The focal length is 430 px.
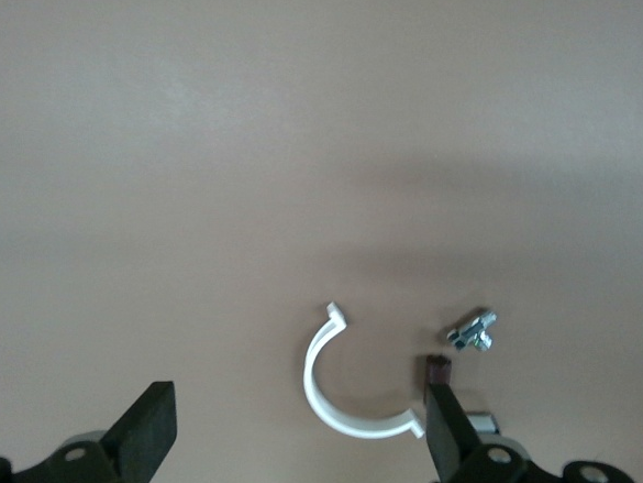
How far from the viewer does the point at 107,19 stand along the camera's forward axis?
428mm

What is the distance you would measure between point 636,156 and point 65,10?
61.5cm

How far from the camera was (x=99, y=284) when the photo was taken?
0.495m

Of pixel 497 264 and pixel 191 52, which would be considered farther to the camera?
pixel 497 264

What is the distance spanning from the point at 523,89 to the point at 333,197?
0.228 meters

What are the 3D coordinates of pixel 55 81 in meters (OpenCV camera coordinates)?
(-0.275, -0.165, 0.443)

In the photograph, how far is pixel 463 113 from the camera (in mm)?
447

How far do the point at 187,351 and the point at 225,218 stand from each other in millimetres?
173

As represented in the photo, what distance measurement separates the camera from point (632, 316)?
0.499m

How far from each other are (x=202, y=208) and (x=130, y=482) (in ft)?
1.231

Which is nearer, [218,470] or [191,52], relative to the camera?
[191,52]

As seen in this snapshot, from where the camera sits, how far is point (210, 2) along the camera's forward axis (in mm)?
424

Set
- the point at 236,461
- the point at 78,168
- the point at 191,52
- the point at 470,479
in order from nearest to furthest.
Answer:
the point at 470,479
the point at 191,52
the point at 78,168
the point at 236,461

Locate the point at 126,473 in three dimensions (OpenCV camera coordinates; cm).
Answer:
(-5.4, 6.5, 11.8)

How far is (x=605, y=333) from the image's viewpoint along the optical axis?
1.655 ft

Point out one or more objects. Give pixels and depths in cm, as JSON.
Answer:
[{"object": "white curved clip", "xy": [320, 403], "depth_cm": 51.4}]

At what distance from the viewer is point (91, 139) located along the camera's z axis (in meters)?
0.456

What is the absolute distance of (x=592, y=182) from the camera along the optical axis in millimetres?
462
